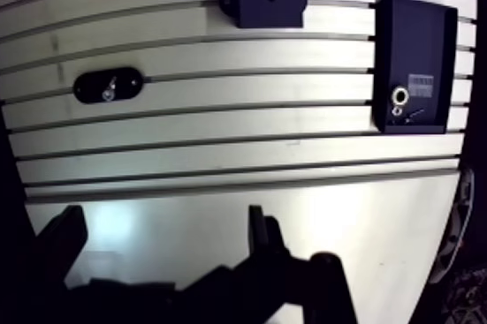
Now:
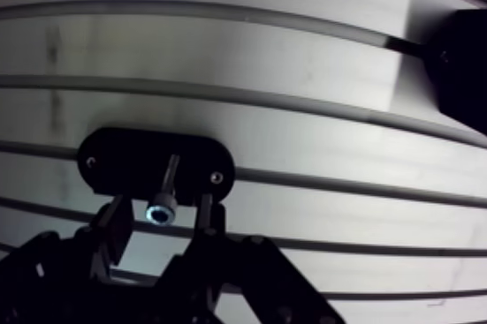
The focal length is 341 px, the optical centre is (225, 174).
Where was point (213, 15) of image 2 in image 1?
[121, 14]
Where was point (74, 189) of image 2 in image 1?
[73, 107]
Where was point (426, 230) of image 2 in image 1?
[258, 92]
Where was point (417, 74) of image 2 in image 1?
[218, 13]
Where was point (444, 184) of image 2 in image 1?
[257, 63]
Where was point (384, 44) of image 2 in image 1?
[201, 4]
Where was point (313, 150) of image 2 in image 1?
[177, 61]
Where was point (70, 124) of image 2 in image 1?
[68, 76]
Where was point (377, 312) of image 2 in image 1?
[252, 151]
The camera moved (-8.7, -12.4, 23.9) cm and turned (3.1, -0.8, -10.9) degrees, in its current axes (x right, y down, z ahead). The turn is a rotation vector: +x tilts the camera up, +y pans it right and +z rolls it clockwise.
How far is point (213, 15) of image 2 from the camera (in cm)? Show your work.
Same point in image 1: (121, 14)
Lens distortion: too large to triangulate
Depth ≈ 18.7 cm
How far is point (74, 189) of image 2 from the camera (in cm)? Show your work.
Same point in image 1: (73, 107)
Lens distortion: too large to triangulate
Depth ≈ 22.9 cm
